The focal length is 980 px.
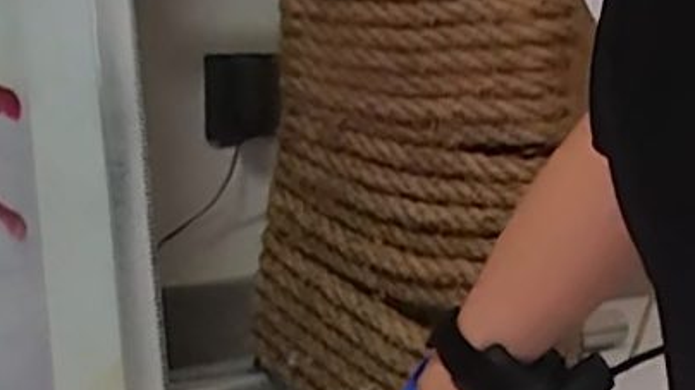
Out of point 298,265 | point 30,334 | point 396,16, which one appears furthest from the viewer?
point 298,265

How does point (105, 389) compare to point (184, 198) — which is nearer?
point (105, 389)

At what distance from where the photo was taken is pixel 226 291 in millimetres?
1074

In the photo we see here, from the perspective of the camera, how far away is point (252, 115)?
1.069m

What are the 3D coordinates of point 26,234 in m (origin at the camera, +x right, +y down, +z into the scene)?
(-0.227, 0.028, 0.680)

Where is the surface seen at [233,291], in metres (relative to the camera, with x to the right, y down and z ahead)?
(-0.127, 0.107, 1.081)

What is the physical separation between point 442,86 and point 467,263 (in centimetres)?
13.1

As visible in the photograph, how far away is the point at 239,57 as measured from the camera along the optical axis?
1036mm

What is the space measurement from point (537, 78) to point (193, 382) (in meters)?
0.446

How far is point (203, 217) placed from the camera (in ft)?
3.384

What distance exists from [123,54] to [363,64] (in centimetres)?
19.2

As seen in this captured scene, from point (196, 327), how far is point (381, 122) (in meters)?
0.400

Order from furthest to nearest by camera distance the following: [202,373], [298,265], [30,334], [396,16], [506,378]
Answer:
[202,373], [298,265], [396,16], [30,334], [506,378]

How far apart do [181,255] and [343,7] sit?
35.9 centimetres

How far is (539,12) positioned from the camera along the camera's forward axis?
0.645m

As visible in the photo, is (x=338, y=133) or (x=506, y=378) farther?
(x=338, y=133)

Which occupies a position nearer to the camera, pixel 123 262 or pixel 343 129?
pixel 123 262

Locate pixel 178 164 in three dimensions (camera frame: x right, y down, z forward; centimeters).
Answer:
(-17.0, -3.1, 97.7)

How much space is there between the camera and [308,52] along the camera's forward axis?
31.11 inches

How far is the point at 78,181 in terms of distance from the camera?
72.0cm

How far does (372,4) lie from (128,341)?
0.320m

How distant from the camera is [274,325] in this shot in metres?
0.875

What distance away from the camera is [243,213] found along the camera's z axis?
1077mm
